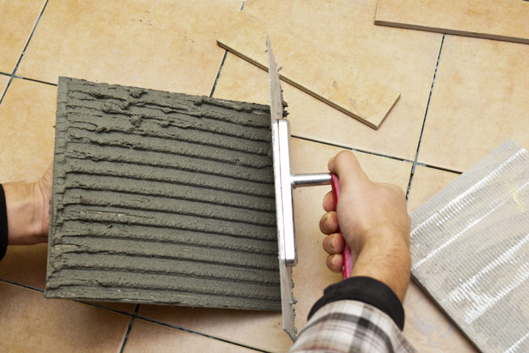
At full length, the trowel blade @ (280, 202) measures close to 385 millimeters.
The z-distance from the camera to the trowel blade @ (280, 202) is 796 millimeters.
